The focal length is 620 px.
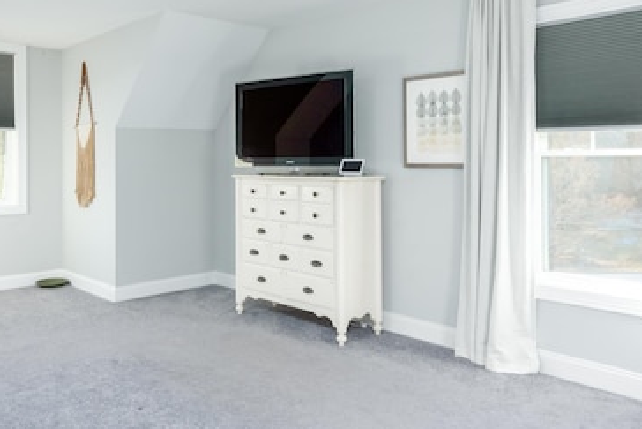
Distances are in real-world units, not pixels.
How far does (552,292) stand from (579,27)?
1.48m

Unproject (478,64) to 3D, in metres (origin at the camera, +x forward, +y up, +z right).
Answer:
(3.71, 0.90, 0.93)

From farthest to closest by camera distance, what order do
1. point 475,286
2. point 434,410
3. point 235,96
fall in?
point 235,96 → point 475,286 → point 434,410

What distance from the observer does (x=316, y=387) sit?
3415 mm

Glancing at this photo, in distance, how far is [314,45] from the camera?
4857 mm

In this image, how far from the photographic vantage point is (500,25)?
360 centimetres

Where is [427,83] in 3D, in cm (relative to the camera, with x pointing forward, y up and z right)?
(413, 87, 70)

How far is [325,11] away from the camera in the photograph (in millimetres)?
4640

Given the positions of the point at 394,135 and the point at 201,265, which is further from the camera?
the point at 201,265

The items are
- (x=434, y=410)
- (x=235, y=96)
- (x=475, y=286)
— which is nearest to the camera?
(x=434, y=410)

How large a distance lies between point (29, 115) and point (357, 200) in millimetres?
3463

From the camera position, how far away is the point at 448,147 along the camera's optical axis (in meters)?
4.05

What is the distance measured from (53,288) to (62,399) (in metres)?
2.75

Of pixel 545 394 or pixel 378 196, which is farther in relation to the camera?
pixel 378 196

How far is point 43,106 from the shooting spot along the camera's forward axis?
19.0 feet

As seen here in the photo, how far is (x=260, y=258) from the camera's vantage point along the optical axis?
471 cm

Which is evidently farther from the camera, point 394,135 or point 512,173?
point 394,135

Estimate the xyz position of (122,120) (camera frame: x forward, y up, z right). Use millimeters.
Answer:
(5161, 802, -1705)

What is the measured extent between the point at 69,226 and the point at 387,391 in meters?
3.84

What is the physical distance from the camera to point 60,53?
5.85m

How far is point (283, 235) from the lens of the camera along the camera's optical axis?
14.8 ft

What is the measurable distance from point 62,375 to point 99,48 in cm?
302

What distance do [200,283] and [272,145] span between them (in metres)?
1.74
